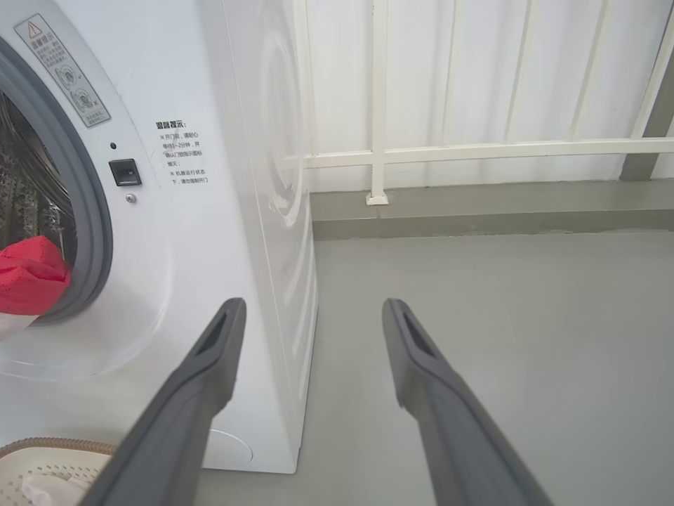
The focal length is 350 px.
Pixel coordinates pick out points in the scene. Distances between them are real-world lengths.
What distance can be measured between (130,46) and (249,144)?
10.9 cm

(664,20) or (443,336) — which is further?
(664,20)

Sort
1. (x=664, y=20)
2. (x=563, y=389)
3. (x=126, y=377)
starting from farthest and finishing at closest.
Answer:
(x=664, y=20) → (x=563, y=389) → (x=126, y=377)

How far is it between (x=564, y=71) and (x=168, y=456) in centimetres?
139.5

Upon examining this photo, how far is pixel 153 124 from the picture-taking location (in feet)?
0.782

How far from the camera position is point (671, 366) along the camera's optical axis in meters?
0.647

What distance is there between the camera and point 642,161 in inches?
48.08

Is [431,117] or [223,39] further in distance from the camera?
[431,117]

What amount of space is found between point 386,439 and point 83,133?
0.557 metres

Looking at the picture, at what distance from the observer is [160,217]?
289mm

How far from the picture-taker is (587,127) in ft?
3.904

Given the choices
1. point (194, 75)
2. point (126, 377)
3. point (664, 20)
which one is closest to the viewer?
point (194, 75)

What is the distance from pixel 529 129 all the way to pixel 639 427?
0.931 metres

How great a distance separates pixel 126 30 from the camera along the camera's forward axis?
21.3 centimetres

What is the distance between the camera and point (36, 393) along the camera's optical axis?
1.302ft

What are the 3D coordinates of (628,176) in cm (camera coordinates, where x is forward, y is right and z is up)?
(123.9, 96.9, 25.5)

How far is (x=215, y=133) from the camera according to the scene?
24.2 cm

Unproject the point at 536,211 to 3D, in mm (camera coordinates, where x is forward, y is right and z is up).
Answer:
(1104, 597, 122)

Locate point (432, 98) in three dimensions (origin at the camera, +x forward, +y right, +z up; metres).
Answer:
(1.131, 0.288, 0.475)

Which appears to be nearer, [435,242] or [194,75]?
[194,75]

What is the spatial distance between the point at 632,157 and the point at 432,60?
2.467ft

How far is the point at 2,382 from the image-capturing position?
390mm

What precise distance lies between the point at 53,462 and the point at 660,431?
2.919ft
